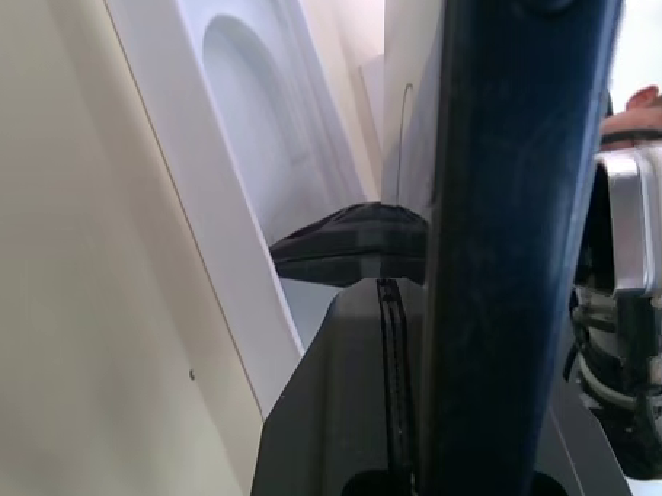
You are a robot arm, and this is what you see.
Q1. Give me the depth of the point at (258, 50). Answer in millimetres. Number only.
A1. 242

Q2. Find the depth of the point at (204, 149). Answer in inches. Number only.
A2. 6.8

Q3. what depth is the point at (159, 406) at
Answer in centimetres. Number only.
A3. 15.1

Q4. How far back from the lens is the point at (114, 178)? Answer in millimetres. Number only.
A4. 156

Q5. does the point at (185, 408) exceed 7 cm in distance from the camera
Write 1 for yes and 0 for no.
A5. 1

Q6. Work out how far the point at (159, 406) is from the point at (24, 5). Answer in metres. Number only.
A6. 0.105

